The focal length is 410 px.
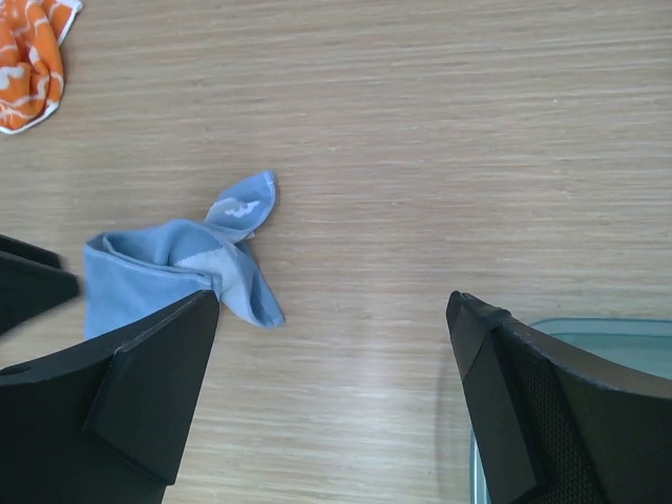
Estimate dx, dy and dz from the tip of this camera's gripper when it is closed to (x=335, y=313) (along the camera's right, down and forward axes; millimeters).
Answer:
(0, 49, 295)

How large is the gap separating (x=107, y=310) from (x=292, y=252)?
0.213 m

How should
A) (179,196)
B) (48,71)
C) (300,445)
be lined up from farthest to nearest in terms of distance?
(48,71) → (179,196) → (300,445)

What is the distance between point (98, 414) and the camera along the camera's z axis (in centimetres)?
7.8

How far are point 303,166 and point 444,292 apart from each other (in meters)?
0.214

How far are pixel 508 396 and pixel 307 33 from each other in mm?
525

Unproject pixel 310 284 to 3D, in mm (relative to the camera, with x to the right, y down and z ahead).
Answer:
(-30, 36, 454)

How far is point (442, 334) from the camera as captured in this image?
423 millimetres

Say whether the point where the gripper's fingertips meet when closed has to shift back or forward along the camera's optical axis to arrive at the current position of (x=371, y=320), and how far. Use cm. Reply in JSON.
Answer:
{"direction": "forward", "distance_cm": 28.8}

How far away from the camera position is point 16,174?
54.2 centimetres

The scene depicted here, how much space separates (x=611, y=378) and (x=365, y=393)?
37.0 cm

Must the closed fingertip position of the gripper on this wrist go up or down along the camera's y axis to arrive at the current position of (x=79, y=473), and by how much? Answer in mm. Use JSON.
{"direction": "down", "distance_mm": 23}

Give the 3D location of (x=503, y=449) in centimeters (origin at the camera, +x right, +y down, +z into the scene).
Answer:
(4.2, 5.0, 10.3)

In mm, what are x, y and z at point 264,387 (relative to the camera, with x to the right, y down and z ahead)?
(-79, 147, 441)

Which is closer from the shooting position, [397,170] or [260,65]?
[397,170]

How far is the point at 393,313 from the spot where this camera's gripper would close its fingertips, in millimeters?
296

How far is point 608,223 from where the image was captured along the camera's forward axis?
0.419m

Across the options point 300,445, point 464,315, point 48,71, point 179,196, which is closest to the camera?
point 464,315

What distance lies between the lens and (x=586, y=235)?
420mm

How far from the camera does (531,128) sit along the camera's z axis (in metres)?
0.449

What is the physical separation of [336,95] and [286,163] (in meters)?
0.103

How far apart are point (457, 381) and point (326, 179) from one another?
0.260m

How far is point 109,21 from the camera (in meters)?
0.567

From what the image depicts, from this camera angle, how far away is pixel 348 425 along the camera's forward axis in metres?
0.421

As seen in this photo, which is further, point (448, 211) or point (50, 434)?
point (448, 211)

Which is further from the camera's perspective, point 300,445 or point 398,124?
point 398,124

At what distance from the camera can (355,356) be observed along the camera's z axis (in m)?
0.433
